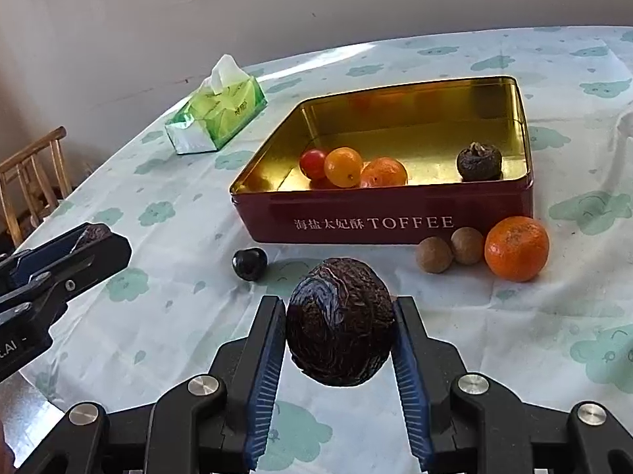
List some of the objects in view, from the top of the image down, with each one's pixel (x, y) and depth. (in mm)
1. green tissue pack: [229, 98]; 554 mm
2. red toffee tin box: [424, 125]; 420 mm
3. red cherry tomato: [312, 162]; 382 mm
4. orange tangerine: [381, 171]; 314 mm
5. orange tangerine: [517, 248]; 220 mm
6. black round fruit: [249, 264]; 301 mm

